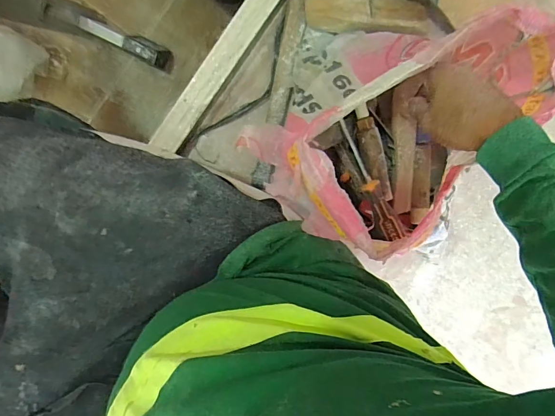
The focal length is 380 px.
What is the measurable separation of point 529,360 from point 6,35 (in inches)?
46.15

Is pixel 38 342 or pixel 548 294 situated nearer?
pixel 548 294

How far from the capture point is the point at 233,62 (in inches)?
20.75

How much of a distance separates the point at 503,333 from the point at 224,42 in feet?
2.130

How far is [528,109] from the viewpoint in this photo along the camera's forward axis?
442 mm

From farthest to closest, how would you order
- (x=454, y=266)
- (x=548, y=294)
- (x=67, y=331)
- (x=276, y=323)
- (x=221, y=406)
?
(x=454, y=266), (x=67, y=331), (x=548, y=294), (x=276, y=323), (x=221, y=406)

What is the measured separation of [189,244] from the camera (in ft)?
1.329

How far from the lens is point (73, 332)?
0.411 m

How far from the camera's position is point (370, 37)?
0.497m

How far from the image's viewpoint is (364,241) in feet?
1.148

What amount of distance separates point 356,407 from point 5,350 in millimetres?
407

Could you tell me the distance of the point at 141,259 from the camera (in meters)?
0.404

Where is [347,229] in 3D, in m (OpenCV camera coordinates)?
(0.065, 0.020, 0.351)

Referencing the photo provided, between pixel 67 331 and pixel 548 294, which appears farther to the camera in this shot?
pixel 67 331

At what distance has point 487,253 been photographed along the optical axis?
625 mm

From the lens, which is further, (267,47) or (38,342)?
(267,47)

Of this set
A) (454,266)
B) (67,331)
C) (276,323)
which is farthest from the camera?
(454,266)

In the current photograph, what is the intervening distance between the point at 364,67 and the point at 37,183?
0.386m

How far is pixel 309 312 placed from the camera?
12.41 inches

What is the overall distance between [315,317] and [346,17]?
411 millimetres

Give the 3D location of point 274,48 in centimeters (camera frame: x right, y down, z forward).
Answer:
(-0.4, -23.1, 56.8)

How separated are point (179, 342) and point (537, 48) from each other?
50.3 centimetres

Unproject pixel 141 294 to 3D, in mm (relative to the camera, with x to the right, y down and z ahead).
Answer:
(-144, 92, 408)
